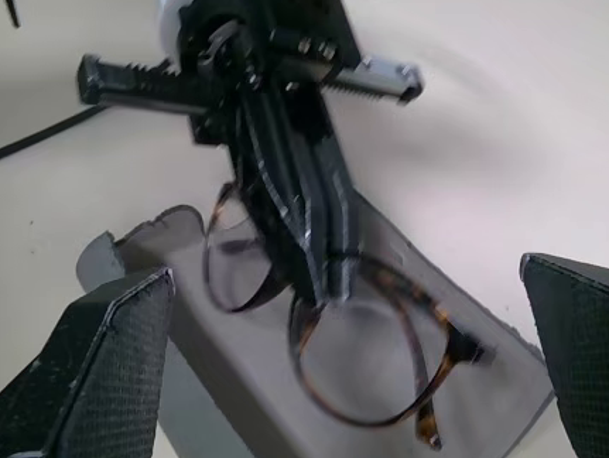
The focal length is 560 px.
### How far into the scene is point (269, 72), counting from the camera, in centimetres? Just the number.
17.6

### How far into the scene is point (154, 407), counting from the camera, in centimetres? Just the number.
8.7

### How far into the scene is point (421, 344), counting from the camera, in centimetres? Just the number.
22.3

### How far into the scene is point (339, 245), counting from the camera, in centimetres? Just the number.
16.6

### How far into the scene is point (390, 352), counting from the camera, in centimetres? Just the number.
22.3

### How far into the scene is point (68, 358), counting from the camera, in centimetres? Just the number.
6.6

